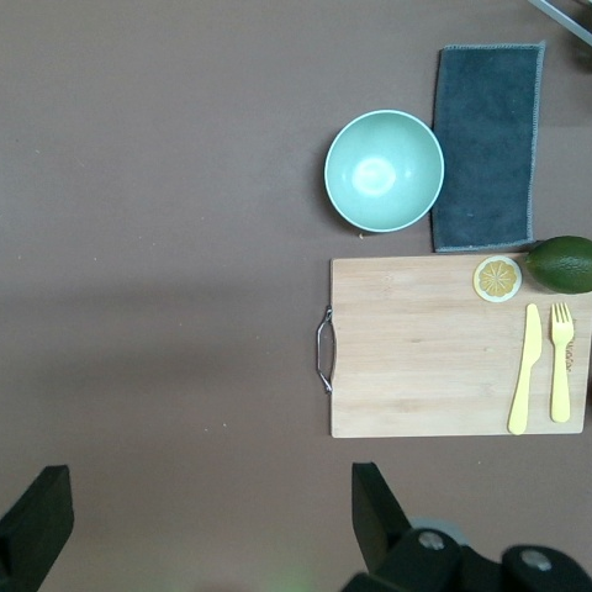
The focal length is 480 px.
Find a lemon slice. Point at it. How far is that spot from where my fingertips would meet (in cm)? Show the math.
Where the fingertips would meet: pixel (212, 471), depth ≈ 16.4 cm
Lemon slice: pixel (497, 274), depth ≈ 58.7 cm
Forward = object depth - fingertip depth = 58.7 - 16.4 = 42.3 cm
Right of the fingertips ≈ 32.4 cm
Down from the fingertips ≈ -8.9 cm
Distance = sqrt(forward^2 + right^2 + down^2) = sqrt(42.3^2 + 32.4^2 + (-8.9)^2) = 54.0 cm
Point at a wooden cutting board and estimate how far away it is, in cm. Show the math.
Pixel: (427, 352)
Edge pixels: (335, 346), (589, 342)
Span in pixels = sqrt((589 - 335)^2 + (346 - 342)^2) = 254 px
Physical span ≈ 32.3 cm
Depth = focal length * physical span / span in pixels = 480 * 32.3 / 254 = 61.0 cm
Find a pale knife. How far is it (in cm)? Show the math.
Pixel: (533, 336)
Edge pixels: (516, 434), (537, 308)
Span in pixels = sqrt((537 - 516)^2 + (434 - 308)^2) = 128 px
Physical span ≈ 16.8 cm
Depth = focal length * physical span / span in pixels = 480 * 16.8 / 128 = 63.0 cm
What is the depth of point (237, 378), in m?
0.631
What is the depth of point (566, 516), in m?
0.647
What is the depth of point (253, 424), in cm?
64.1
